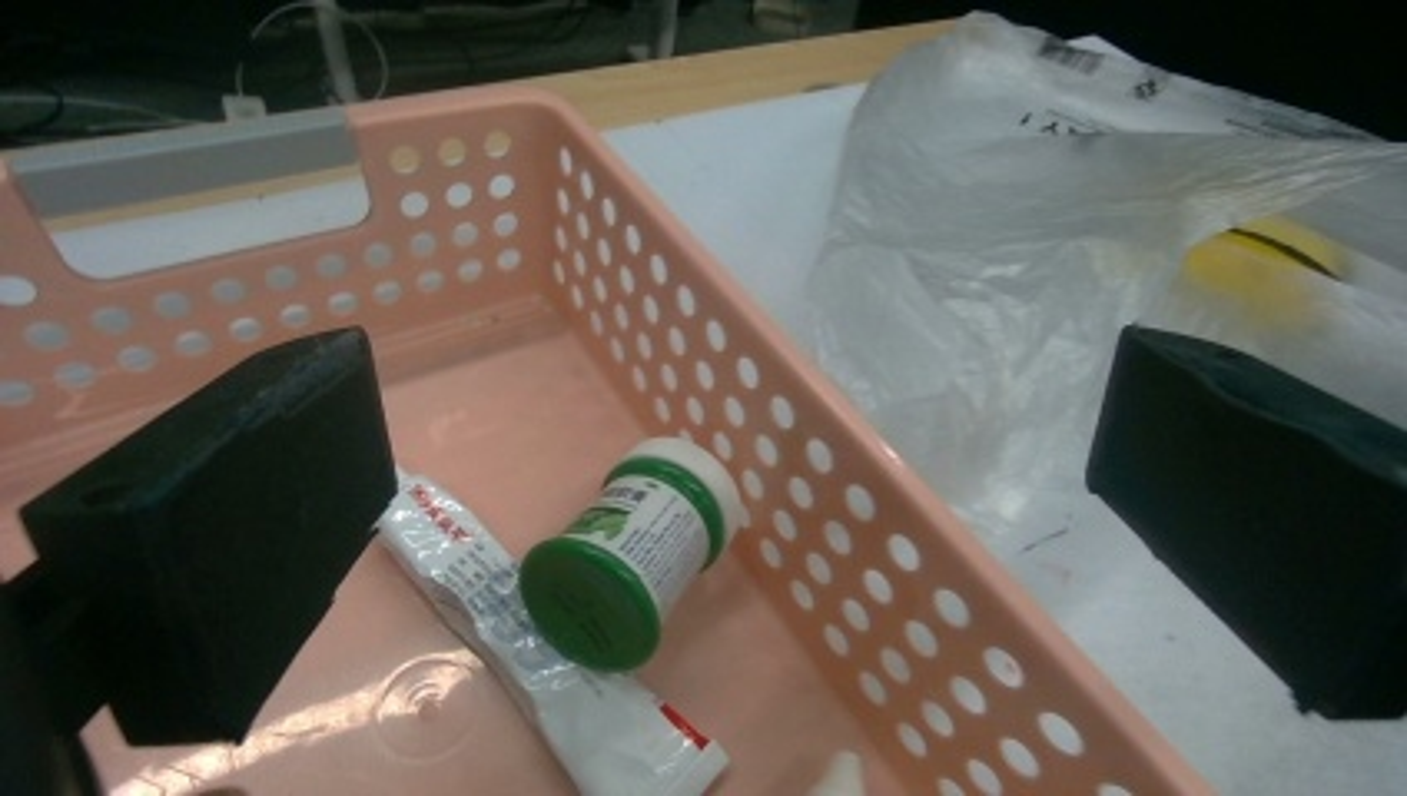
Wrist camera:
Question: Is the gripper opening of 0.57 in wide enough to fit around the green ointment jar at x=608, y=572?
Answer: no

Question: So if the green ointment jar at x=608, y=572 were to go to where the white tube at x=628, y=747 is, what's that move in the camera's left/right, up/down and forward/back?
Answer: 0.1 in to the right; 1.8 in down; 0.5 in forward

